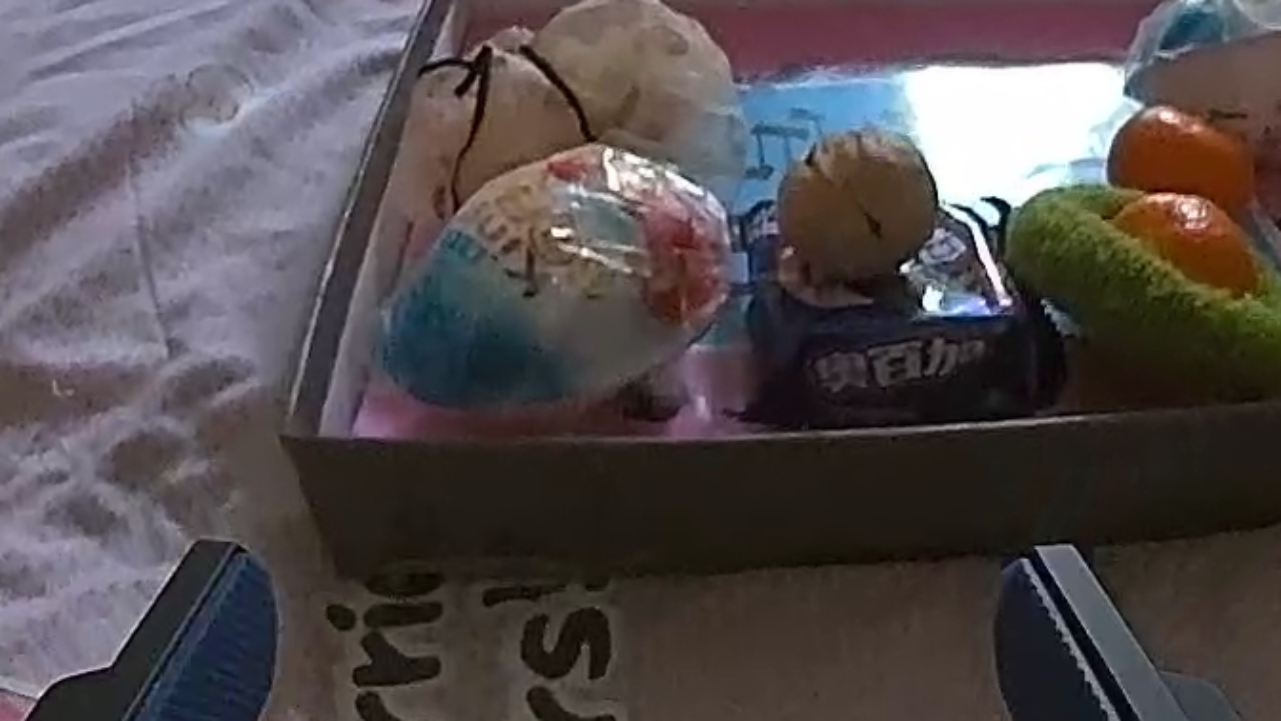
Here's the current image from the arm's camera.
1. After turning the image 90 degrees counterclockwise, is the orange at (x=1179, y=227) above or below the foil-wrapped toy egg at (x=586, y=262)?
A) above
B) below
A)
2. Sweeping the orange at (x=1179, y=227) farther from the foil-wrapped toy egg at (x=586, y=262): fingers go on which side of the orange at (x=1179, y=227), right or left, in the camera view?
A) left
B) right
A)
